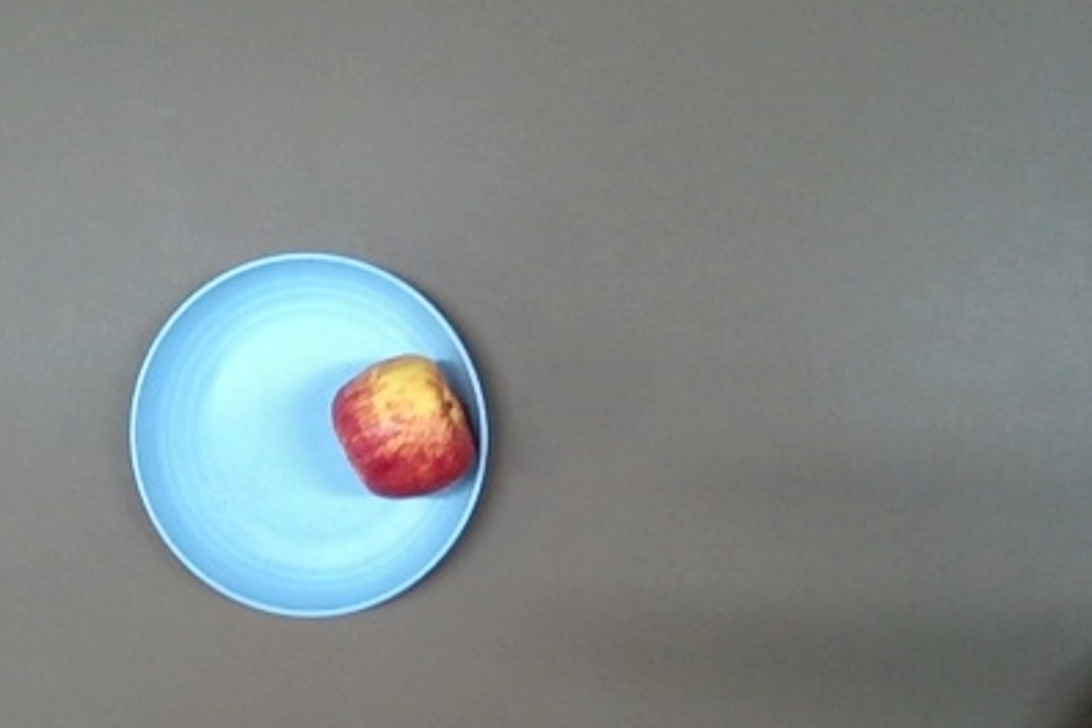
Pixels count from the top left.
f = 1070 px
(1) Is the apple more than 8 centimetres in width?
Solution: no
(2) To be centred horizontally in the shot, must the blue plate at x=246, y=450 move to the right or to the left?
Solution: right
